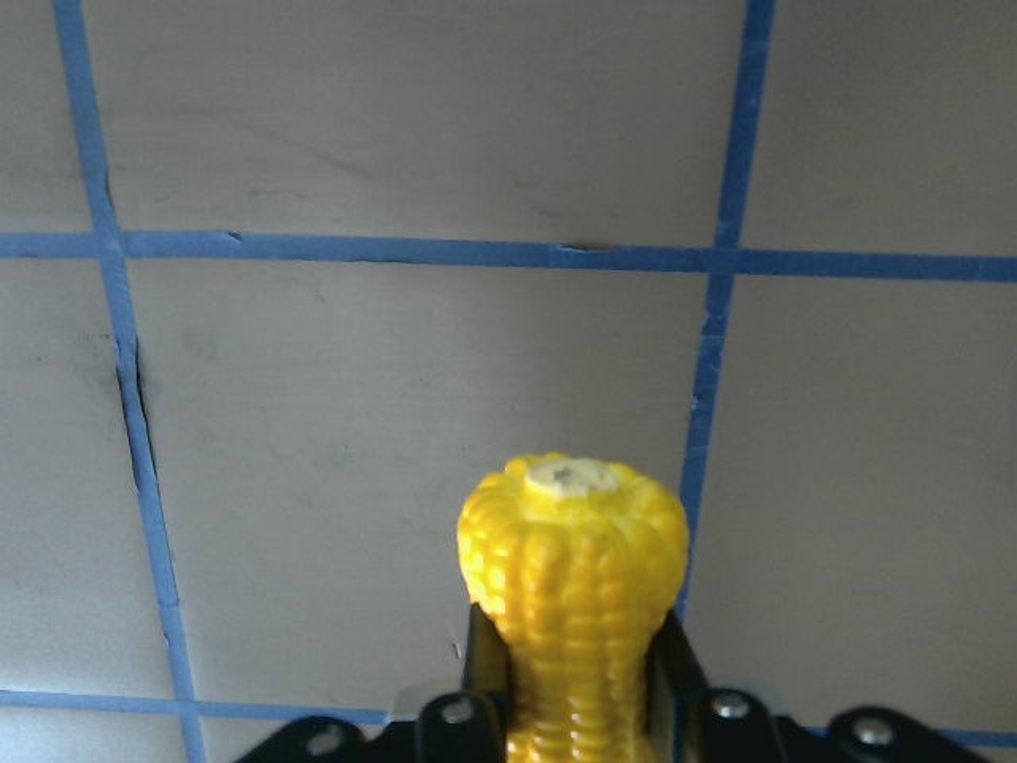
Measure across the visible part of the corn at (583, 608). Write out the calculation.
Actual size ≈ 3.6 cm
Endpoints: (482, 608), (668, 608)
Size in pixels = 668 - 482 = 186 px
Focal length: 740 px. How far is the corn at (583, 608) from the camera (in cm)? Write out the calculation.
Depth = focal length × actual size / size in pixels = 740 × 3.6 / 186 = 14.3 cm
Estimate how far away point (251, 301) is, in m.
0.294
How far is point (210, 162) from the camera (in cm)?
27.5
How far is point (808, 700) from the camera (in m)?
0.359
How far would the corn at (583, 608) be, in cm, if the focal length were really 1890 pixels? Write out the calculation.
Depth = focal length × actual size / size in pixels = 1890 × 3.6 / 186 = 36.6 cm
